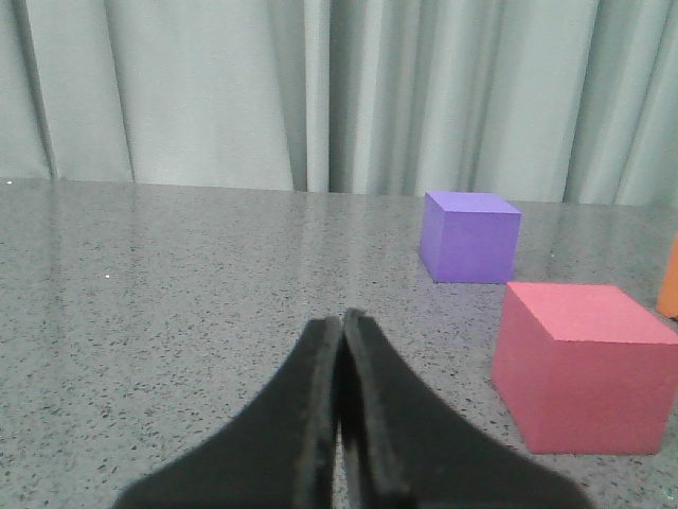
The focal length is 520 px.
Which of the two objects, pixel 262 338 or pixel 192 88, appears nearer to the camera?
pixel 262 338

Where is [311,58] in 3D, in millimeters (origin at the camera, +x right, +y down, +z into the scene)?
(-33, -202, 613)

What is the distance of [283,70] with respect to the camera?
2.055 ft

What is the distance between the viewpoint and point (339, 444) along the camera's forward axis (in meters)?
0.21

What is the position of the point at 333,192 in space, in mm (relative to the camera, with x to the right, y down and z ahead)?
(-9, -51, 694)

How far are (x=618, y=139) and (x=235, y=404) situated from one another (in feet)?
1.99

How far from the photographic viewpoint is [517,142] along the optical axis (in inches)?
26.36

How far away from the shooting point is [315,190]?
2.198 feet

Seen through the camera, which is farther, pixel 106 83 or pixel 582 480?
pixel 106 83

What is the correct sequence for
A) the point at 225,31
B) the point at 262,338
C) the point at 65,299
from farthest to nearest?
the point at 225,31 > the point at 65,299 > the point at 262,338

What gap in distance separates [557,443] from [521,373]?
1.30 inches

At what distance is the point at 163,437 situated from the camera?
0.23m

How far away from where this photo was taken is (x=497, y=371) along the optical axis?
282mm

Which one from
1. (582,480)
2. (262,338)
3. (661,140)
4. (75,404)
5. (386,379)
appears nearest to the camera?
(386,379)

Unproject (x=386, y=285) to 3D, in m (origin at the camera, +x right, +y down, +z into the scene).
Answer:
(0.036, 0.043, 0.402)

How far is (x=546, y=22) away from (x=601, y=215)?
24.0 centimetres

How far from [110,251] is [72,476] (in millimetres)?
253

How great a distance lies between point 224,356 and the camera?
29.6 cm

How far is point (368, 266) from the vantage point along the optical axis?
0.44 metres

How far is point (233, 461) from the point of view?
6.3 centimetres

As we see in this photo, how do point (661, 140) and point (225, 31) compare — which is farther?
point (661, 140)

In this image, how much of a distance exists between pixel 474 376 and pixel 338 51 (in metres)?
0.46

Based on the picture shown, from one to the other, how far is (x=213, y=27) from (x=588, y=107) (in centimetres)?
47.4
